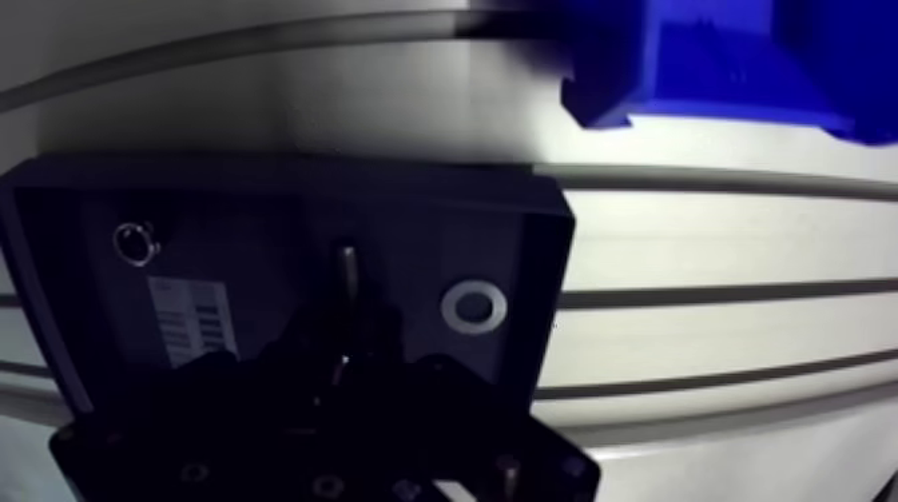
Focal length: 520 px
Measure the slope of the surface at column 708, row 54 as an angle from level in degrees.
63°

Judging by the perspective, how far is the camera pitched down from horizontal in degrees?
61°

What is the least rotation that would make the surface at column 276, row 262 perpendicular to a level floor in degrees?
89°

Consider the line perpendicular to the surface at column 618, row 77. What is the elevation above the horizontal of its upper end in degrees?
0°

